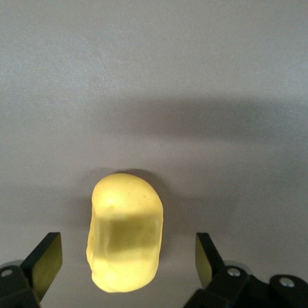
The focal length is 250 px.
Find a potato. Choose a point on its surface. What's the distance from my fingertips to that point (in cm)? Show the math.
Where the fingertips would meet: pixel (128, 250), depth: about 16.4 cm
Potato: pixel (125, 234), depth: about 15.9 cm
Ahead = object depth - fingertip depth = 15.9 - 16.4 = -0.5 cm
Right of the fingertips: about -0.2 cm
Down from the fingertips: about -1.2 cm
Straight-line distance = sqrt(ahead^2 + right^2 + down^2) = sqrt((-0.5)^2 + (-0.2)^2 + (-1.2)^2) = 1.3 cm
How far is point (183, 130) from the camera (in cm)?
17.6
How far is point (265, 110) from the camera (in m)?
0.172
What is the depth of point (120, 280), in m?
0.164
